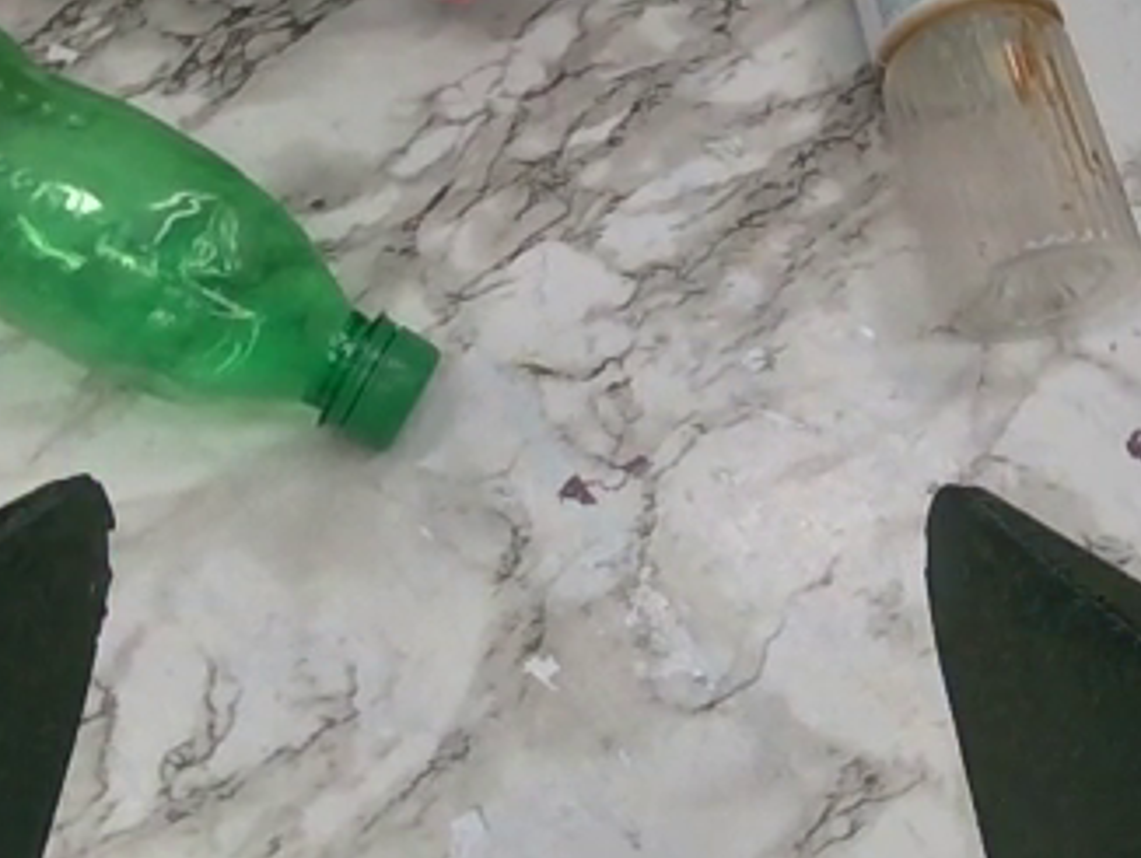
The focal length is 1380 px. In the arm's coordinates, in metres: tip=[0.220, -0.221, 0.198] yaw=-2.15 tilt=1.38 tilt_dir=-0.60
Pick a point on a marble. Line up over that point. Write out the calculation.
Marble: at (516, 814)
Going straight down, the gripper lands at: (472, 821)
Offset right in the image ≈ 0.010 m
Offset up in the image ≈ 0.002 m
Image right, in the arm's axes = (cos(yaw), sin(yaw)) = (cos(-2.15), sin(-2.15)) = (-0.547, -0.837)
Image up, in the arm's axes = (-sin(yaw), cos(yaw)) = (0.837, -0.547)
Move = offset right · image right + offset up · image up = 0.010 · (-0.547, -0.837) + 0.002 · (0.837, -0.547) = (-0.004, -0.009) m
Target = tip + move = (0.220, -0.221) + (-0.004, -0.009) = (0.216, -0.230) m
Length of the move = √((-0.004)² + (-0.009)²) = 0.010 m
Lined up already (within 0.02 m)? 0.010 < 0.02, so yes
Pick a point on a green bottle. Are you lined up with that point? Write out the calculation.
Green bottle: at (71, 211)
Going straight down, the gripper lands at: (472, 821)
Offset right in the image ≈ -0.096 m
Offset up in the image ≈ 0.120 m
Image right, in the arm's axes = (cos(yaw), sin(yaw)) = (cos(-2.15), sin(-2.15)) = (-0.547, -0.837)
Image up, in the arm's axes = (-sin(yaw), cos(yaw)) = (0.837, -0.547)
Move = offset right · image right + offset up · image up = -0.096 · (-0.547, -0.837) + 0.120 · (0.837, -0.547) = (0.153, 0.015) m
Target = tip + move = (0.220, -0.221) + (0.153, 0.015) = (0.373, -0.206) m
Length of the move = √(0.153² + 0.015²) = 0.154 m
Lined up (within 0.02 m)? 0.154 ≥ 0.02, so no
